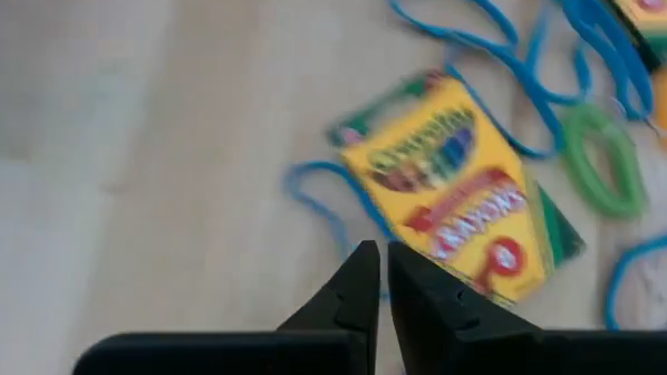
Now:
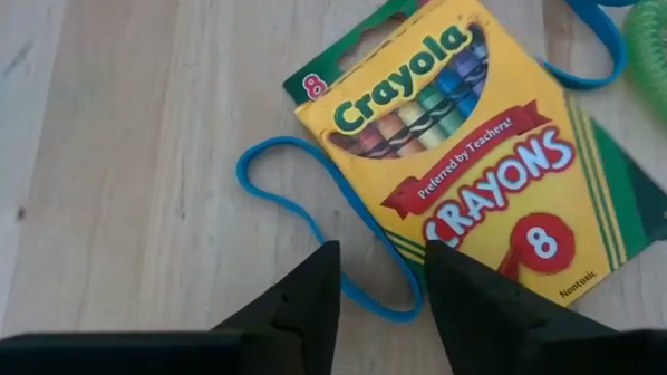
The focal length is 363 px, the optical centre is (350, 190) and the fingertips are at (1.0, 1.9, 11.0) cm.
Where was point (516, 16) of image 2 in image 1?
[492, 99]
